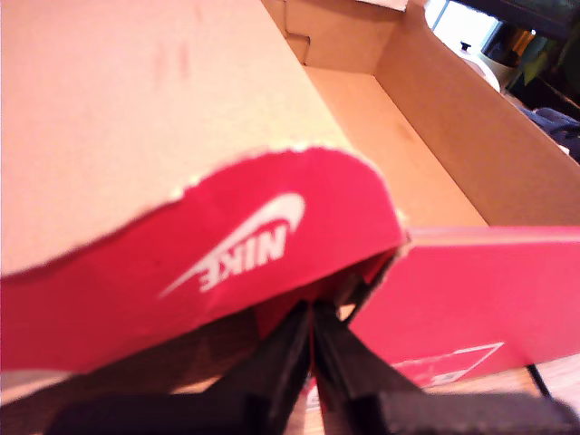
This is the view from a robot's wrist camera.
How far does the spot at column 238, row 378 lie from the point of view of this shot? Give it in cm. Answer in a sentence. The camera sees the spot at column 238, row 378 at a depth of 8.5 centimeters.
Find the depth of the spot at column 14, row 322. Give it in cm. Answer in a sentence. The z-distance from the camera to the spot at column 14, row 322 is 6.6 centimeters.
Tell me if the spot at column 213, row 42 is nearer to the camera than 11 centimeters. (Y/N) N.
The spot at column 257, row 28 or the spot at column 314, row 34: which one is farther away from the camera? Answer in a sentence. Of the spot at column 257, row 28 and the spot at column 314, row 34, the more remote from the camera is the spot at column 314, row 34.
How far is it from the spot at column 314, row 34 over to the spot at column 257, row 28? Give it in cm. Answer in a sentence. Measured in 3D, the distance from the spot at column 314, row 34 to the spot at column 257, row 28 is 25.1 centimeters.
